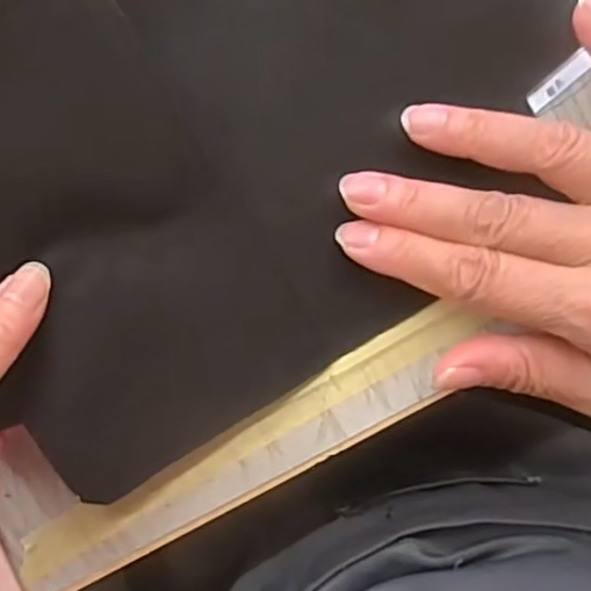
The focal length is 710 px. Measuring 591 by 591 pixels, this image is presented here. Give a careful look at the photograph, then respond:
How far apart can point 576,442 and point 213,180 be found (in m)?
0.241

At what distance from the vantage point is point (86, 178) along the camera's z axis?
24.5cm

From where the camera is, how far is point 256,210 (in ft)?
0.867

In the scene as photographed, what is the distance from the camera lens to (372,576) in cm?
32.6

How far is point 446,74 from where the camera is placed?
0.262 meters

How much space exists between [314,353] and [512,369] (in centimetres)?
7.0

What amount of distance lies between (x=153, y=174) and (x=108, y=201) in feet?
0.063

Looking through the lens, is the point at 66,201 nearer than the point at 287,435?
Yes

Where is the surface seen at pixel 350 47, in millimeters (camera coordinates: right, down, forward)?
(18, -89, 260)

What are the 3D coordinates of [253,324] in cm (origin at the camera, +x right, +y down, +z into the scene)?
(-1.7, 1.1, 26.7)

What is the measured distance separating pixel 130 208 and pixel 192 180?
2.5 centimetres

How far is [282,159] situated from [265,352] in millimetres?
72

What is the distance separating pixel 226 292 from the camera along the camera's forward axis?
264 millimetres

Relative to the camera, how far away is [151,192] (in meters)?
0.254

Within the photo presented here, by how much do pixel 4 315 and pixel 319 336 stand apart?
0.115 m

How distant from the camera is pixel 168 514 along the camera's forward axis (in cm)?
28.6

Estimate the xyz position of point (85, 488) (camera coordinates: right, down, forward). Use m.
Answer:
(-0.080, 0.073, 0.263)

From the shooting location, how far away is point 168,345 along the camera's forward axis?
25.9 centimetres

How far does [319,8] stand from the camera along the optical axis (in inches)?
10.10
